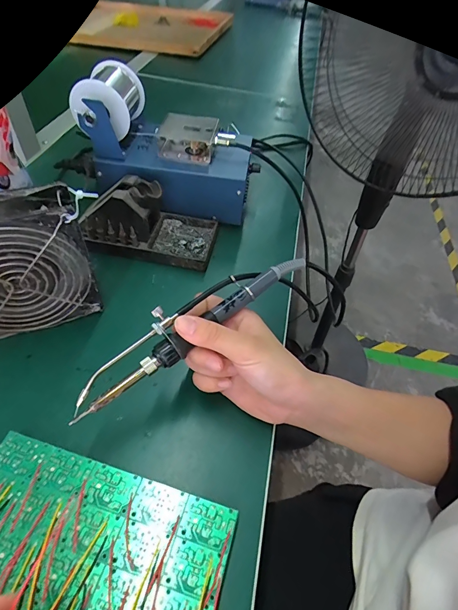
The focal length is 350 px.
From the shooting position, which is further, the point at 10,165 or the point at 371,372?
the point at 371,372

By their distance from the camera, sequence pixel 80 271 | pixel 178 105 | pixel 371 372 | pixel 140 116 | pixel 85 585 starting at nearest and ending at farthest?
pixel 85 585, pixel 80 271, pixel 140 116, pixel 178 105, pixel 371 372

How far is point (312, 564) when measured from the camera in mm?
358

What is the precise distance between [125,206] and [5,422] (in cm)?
22.5

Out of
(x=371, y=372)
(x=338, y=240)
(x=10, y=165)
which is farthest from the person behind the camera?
(x=338, y=240)

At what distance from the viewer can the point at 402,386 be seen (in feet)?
4.029

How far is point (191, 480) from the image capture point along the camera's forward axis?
0.871ft

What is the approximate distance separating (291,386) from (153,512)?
126mm

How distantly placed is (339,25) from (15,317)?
1.096 m

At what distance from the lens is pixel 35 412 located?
0.285m

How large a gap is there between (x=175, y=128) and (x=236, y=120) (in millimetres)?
346

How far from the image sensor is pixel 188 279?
396 mm

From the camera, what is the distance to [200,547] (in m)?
0.224

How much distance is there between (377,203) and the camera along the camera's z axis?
0.738 metres

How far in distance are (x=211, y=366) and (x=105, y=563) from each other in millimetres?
137

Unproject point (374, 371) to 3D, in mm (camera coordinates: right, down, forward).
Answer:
(511, 233, 1242)

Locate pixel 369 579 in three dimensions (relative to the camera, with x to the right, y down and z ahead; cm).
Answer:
(13.1, 25.6, 32.9)

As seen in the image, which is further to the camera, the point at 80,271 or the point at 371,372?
the point at 371,372

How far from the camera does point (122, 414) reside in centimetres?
28.8

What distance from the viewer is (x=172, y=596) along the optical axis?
20.8 cm

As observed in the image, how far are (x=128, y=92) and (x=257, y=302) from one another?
30.3cm

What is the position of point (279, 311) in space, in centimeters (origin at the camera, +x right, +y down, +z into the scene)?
(5.3, 0.7, 37.4)
